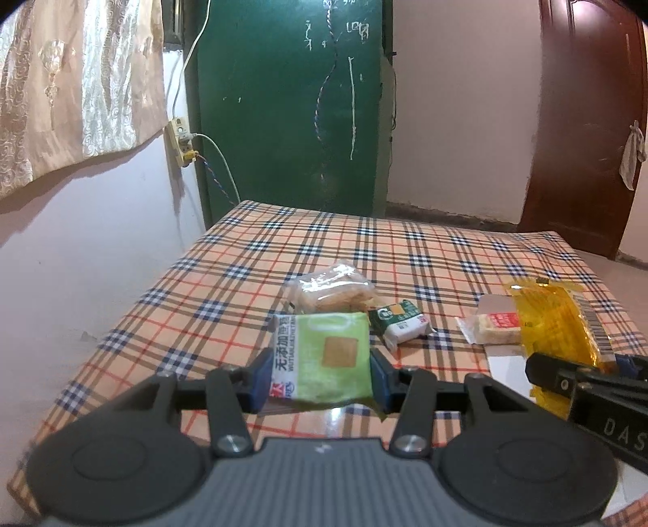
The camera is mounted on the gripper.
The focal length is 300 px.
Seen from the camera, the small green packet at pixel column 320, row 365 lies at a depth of 12 cm.
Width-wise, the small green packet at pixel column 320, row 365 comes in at 4 cm.
